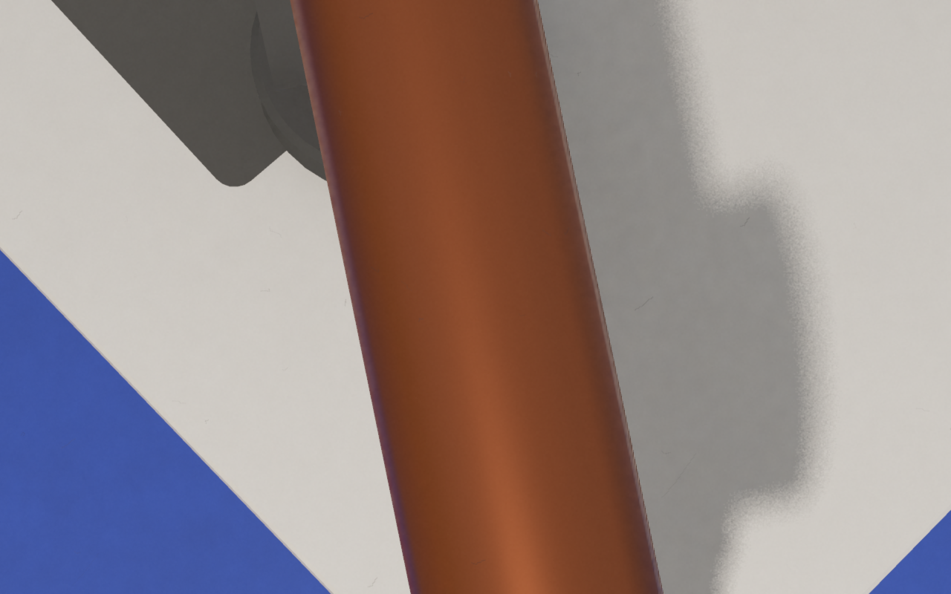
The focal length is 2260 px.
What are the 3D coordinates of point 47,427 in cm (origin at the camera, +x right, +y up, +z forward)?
(-36.7, -11.2, 193.6)

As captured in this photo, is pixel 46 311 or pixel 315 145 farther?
pixel 46 311

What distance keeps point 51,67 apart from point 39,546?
86.9 cm

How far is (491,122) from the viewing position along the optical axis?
69.1 cm

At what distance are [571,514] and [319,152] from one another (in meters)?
0.427

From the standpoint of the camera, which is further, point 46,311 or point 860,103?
point 46,311

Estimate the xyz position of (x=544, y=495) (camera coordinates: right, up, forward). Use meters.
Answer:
(0.021, -0.060, 0.679)

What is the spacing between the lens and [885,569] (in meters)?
1.058

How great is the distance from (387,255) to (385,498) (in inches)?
15.32

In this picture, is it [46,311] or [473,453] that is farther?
[46,311]

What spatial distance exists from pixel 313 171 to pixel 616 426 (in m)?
0.427

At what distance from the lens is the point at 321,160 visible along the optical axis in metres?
1.074

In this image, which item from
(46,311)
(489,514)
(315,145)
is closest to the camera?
(489,514)

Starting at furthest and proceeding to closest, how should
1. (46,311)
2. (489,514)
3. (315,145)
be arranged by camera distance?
(46,311)
(315,145)
(489,514)

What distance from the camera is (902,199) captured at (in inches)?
43.39

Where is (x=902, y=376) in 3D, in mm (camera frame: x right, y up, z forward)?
(204, -38, 1080)

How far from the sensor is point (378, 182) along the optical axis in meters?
0.693

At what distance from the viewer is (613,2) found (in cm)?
112.8

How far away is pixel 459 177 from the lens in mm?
687

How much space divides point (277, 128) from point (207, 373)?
122 mm

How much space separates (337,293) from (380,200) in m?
0.401

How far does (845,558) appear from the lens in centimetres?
105.9

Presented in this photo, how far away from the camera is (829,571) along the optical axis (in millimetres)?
1057
